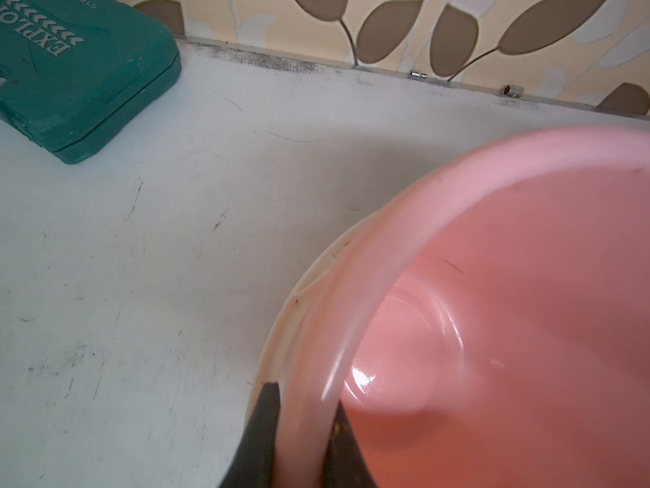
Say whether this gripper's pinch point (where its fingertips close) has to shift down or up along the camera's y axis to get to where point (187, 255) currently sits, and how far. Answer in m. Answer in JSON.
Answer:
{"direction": "up", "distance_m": 0.039}

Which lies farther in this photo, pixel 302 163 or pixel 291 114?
pixel 291 114

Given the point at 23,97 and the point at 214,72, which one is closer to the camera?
the point at 23,97

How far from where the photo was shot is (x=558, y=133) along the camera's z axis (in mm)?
79

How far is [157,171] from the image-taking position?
29.5cm

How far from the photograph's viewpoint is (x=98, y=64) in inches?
10.47

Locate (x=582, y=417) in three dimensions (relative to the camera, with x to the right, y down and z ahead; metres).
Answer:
(0.123, 0.078, 0.144)

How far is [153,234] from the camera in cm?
26.9

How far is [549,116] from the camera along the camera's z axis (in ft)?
1.532

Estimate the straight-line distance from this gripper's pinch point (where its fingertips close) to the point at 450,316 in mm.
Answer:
107

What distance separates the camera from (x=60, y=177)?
0.269 m

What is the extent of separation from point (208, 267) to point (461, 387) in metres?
0.230

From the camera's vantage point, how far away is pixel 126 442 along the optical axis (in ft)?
0.675

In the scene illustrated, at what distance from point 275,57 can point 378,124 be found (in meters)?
0.180

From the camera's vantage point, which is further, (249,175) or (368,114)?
(368,114)

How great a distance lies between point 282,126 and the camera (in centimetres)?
35.4

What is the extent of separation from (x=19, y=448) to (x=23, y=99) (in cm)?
28.8

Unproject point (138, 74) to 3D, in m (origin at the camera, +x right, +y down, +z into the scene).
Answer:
(-0.211, -0.179, 0.286)

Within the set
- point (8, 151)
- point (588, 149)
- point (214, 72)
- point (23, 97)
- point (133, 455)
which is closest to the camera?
point (588, 149)

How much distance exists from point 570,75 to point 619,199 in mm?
535

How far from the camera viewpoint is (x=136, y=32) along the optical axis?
29.1cm

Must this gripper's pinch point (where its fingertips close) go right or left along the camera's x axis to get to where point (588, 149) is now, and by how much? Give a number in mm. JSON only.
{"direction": "right", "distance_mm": 80}

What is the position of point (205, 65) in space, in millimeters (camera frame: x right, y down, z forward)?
(-169, -235, 366)

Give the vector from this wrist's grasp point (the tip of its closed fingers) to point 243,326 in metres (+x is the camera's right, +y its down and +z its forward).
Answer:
(-0.071, 0.024, 0.161)

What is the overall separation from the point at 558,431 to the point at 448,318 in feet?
0.221

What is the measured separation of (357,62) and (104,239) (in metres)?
0.428

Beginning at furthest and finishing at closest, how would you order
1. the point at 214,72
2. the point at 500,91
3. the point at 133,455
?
the point at 500,91
the point at 214,72
the point at 133,455
